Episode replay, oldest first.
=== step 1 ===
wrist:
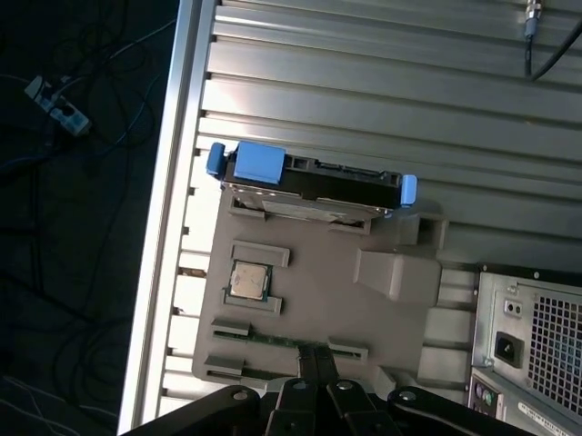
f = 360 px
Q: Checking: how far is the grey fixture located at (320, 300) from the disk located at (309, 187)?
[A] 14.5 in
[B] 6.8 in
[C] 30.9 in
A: [B]
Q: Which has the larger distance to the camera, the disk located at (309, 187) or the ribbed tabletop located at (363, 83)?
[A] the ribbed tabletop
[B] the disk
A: [A]
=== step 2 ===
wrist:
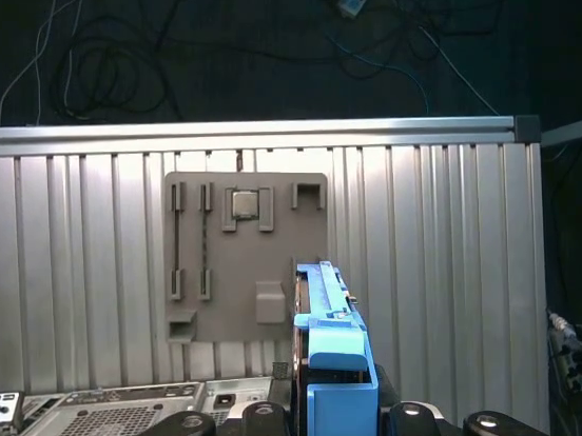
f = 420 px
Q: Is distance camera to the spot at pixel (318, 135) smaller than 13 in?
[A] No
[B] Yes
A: [A]
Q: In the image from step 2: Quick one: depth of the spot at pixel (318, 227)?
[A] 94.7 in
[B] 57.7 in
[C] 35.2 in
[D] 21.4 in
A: [D]
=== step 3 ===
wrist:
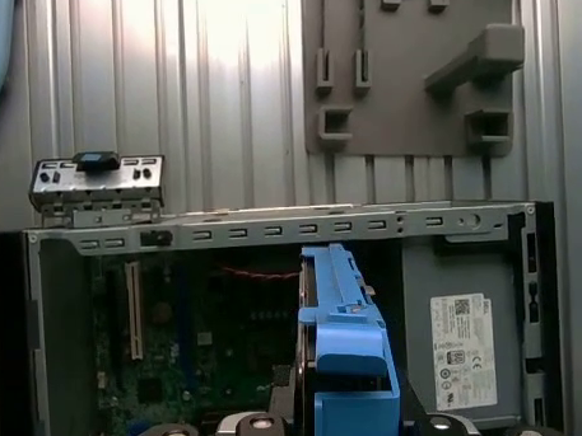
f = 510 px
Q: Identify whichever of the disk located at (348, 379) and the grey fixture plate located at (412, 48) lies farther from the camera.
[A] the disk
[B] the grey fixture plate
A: [B]
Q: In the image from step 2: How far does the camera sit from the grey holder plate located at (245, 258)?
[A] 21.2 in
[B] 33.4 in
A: [A]
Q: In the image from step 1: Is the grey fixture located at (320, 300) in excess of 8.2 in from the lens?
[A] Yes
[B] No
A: [A]
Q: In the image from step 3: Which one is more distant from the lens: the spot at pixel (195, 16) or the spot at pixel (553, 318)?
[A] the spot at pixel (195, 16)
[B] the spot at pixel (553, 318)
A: [A]
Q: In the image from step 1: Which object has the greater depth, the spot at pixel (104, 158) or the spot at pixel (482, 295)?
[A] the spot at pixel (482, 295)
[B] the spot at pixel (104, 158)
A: [B]
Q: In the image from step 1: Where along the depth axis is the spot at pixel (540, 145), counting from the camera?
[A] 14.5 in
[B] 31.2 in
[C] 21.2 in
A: [A]
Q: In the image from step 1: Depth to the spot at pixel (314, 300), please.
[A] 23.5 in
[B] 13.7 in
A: [B]
